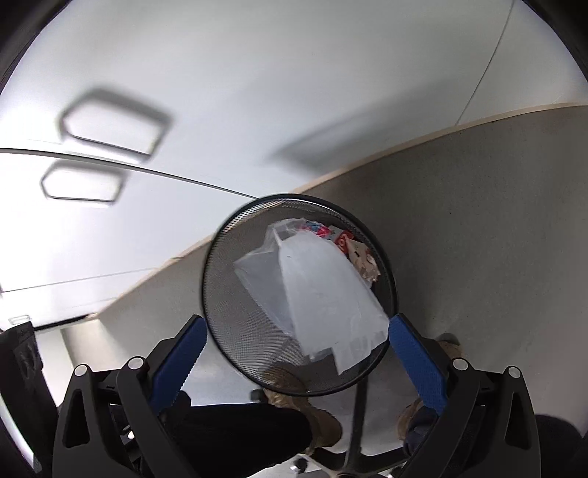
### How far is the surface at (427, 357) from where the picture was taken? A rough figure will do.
7 cm

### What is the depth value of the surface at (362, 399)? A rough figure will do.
39 cm

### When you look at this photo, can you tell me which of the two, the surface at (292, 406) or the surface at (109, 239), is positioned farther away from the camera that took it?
The surface at (292, 406)

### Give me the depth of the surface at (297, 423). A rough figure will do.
40 cm

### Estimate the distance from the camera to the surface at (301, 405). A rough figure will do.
47 cm

